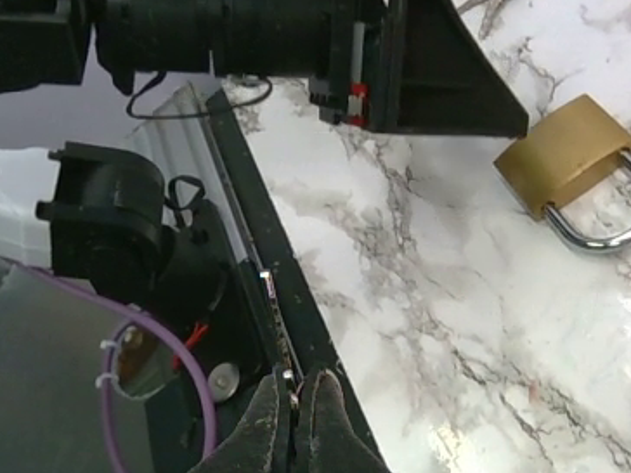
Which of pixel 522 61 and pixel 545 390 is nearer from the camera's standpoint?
pixel 545 390

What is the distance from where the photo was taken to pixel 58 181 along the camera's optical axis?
426mm

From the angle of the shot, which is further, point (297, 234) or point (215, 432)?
point (297, 234)

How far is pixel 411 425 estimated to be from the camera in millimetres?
375

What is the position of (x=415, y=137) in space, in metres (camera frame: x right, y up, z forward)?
(0.071, 0.070, 0.495)

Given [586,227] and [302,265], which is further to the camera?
[302,265]

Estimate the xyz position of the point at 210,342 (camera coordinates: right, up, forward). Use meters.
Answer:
(-0.077, -0.078, 0.500)

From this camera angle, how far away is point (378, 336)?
42.1cm

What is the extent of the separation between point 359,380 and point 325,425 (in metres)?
0.311

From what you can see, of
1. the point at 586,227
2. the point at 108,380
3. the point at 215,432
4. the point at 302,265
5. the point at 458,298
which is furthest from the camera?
the point at 108,380

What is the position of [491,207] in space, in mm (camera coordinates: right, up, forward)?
(109, 18, 421)

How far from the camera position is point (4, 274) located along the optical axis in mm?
772

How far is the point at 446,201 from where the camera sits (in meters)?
0.445

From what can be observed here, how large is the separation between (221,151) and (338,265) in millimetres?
220

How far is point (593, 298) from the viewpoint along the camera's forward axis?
35.1 centimetres

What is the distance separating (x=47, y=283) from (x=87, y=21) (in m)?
0.445

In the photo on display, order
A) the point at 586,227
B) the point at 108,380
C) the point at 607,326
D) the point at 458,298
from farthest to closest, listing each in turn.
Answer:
the point at 108,380, the point at 458,298, the point at 586,227, the point at 607,326

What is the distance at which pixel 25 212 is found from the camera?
1.340ft

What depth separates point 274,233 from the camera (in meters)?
0.534

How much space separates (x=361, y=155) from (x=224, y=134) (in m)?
0.181

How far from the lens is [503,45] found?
19.18 inches

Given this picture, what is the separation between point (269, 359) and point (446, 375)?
0.134m

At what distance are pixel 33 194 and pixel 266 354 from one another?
0.178 m
